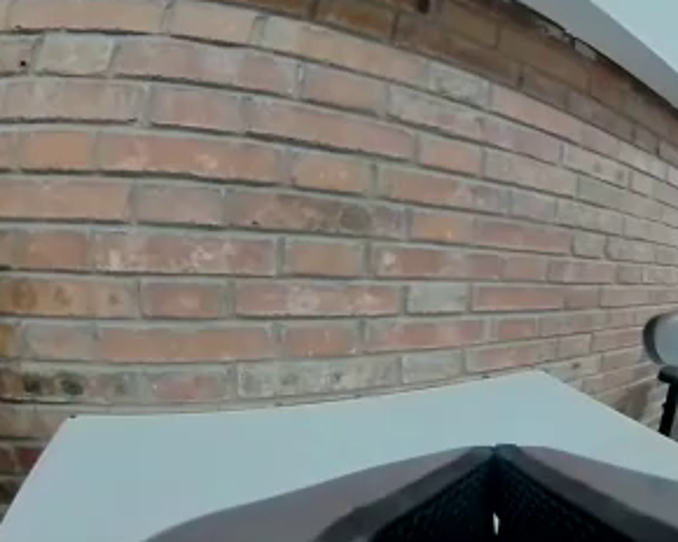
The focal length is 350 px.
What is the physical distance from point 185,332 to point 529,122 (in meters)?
0.622

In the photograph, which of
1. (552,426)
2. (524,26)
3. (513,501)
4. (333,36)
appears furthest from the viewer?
(524,26)

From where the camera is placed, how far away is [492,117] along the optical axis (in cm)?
51.8

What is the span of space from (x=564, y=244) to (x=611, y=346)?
1.116ft

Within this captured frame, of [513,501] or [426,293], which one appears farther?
[426,293]

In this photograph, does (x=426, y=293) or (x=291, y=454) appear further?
(x=426, y=293)

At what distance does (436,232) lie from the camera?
1.738 feet

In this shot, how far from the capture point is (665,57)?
42.0 cm

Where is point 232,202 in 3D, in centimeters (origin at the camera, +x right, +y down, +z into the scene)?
(-13.5, -8.5, 47.1)

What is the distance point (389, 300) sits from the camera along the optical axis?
0.531 metres

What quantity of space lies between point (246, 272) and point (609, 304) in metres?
0.747

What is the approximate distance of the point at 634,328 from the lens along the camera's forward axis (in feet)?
2.241

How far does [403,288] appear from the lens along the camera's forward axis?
0.533m

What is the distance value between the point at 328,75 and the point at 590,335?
728 mm

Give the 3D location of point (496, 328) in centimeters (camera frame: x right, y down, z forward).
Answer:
(27.2, 10.4, 57.8)

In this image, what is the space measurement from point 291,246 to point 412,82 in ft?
0.951

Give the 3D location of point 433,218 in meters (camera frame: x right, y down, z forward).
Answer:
(0.139, -0.082, 0.527)

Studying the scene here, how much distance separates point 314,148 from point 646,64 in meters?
0.654

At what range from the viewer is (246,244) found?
481 millimetres

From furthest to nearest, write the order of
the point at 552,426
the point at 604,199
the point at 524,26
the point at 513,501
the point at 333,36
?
the point at 604,199
the point at 524,26
the point at 333,36
the point at 552,426
the point at 513,501

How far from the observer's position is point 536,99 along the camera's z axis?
52.8 cm

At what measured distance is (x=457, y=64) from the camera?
49.3 cm

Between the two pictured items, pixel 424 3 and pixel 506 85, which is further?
pixel 506 85
